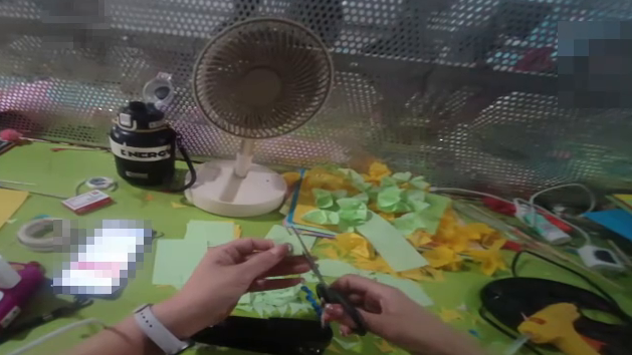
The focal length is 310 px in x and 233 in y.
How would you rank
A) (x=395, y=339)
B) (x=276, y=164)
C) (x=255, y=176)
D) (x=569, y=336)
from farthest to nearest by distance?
(x=276, y=164) → (x=255, y=176) → (x=569, y=336) → (x=395, y=339)

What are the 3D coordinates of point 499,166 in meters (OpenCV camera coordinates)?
(0.423, -0.017, 0.951)

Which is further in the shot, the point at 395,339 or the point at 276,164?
the point at 276,164

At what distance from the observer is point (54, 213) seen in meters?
0.406

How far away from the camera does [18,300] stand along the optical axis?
23.7cm

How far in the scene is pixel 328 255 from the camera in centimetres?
49.2

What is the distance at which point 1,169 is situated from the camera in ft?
1.566

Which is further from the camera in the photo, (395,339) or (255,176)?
(255,176)

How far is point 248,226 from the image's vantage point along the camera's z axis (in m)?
0.502

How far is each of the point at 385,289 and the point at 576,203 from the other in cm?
71.1

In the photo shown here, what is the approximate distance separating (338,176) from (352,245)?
0.217 m

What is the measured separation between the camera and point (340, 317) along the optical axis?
24.0 cm

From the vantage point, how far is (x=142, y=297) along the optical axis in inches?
12.18

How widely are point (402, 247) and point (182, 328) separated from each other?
38.7 centimetres

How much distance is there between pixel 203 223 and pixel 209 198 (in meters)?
0.065

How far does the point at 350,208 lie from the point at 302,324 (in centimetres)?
28.3

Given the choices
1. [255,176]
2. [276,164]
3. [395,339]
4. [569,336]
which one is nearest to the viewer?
[395,339]

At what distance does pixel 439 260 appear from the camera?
1.749 ft

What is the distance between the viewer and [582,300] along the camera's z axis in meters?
0.530

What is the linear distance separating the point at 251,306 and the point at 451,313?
0.266m

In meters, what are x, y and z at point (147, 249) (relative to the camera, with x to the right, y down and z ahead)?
(-0.235, 0.129, 0.393)

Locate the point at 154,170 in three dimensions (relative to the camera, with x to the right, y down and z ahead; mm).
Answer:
(-277, -26, 519)

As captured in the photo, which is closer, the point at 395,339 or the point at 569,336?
the point at 395,339
